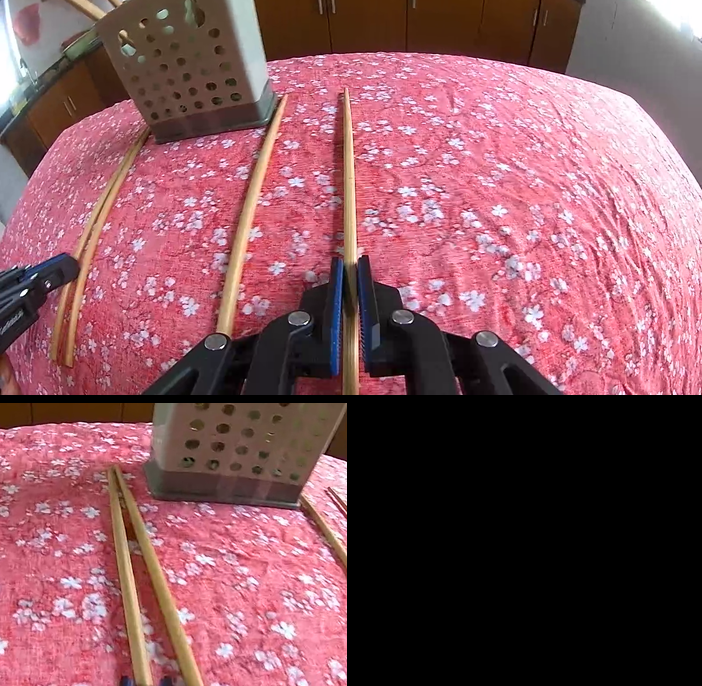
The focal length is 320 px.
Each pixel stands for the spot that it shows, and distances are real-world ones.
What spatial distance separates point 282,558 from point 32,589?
157mm

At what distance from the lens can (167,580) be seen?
6.75 inches

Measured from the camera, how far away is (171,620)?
5.85 inches

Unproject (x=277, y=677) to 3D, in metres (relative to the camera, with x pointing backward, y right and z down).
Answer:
(-0.138, 0.052, 0.062)

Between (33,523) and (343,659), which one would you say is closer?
(343,659)

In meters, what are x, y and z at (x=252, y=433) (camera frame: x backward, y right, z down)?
(-0.206, 0.055, -0.078)

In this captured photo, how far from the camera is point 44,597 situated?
147 millimetres

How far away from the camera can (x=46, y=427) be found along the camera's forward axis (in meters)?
0.301

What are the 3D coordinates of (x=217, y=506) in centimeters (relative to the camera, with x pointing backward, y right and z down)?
(-23.8, 3.4, -2.9)

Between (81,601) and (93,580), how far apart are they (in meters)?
0.015

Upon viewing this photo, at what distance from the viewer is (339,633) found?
0.167 meters

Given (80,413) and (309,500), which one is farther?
(80,413)

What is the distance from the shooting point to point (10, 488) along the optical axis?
0.213 m

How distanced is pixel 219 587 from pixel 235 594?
1.0cm

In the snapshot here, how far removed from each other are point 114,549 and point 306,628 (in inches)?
4.72

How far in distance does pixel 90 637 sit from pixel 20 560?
6.5 centimetres

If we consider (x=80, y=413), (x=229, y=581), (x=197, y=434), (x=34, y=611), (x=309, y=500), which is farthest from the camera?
(x=80, y=413)

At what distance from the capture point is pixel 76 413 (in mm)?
1225

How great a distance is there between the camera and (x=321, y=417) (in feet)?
0.662

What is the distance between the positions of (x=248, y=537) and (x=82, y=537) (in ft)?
0.362

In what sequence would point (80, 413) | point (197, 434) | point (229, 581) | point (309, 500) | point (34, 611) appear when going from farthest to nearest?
point (80, 413), point (309, 500), point (197, 434), point (229, 581), point (34, 611)

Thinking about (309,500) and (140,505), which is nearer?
(140,505)

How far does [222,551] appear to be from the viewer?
198 millimetres
